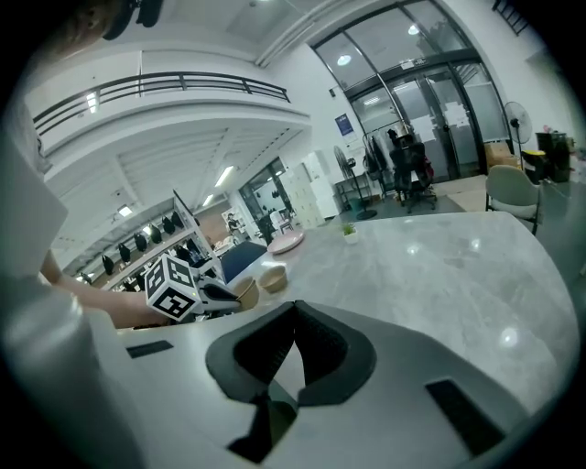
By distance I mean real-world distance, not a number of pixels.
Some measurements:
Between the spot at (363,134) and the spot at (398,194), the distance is 154.6 cm.
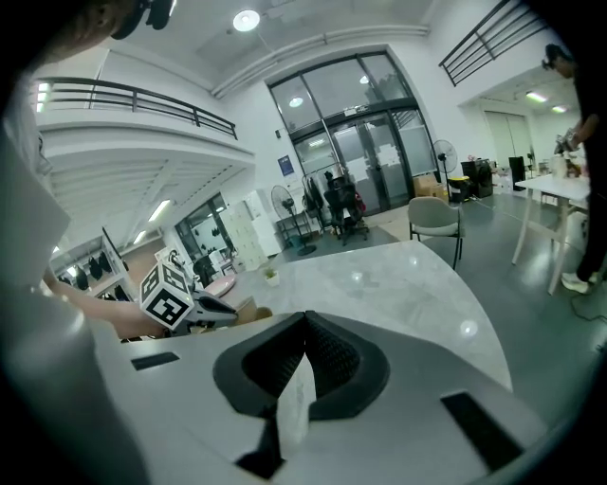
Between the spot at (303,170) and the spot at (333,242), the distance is 199.7 cm.
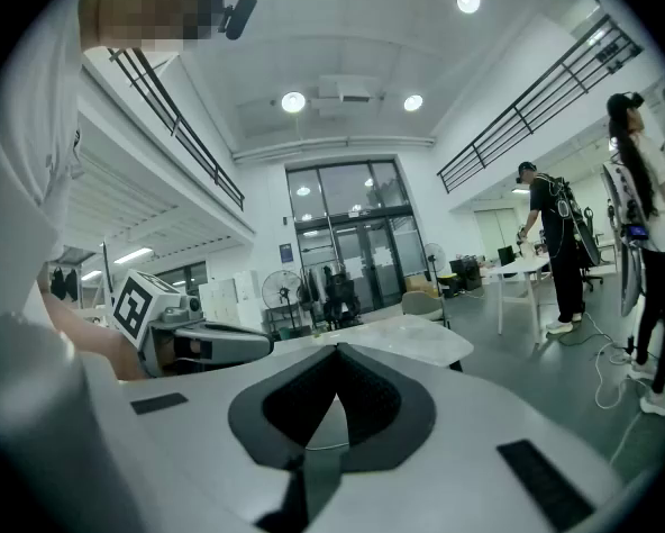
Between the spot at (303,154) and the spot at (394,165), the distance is 295.9 cm.
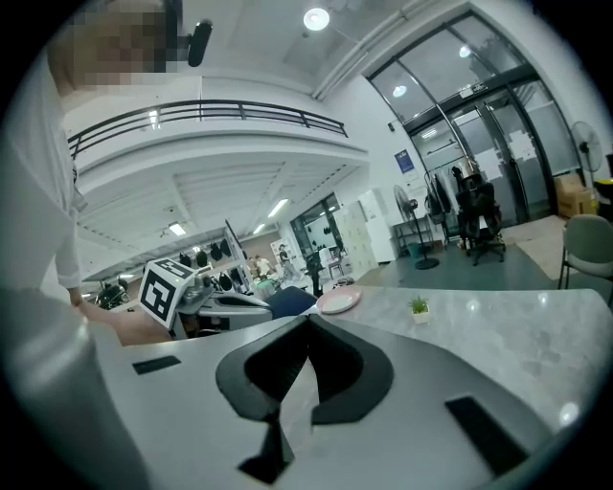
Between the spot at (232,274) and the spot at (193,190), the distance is 171.9 cm.
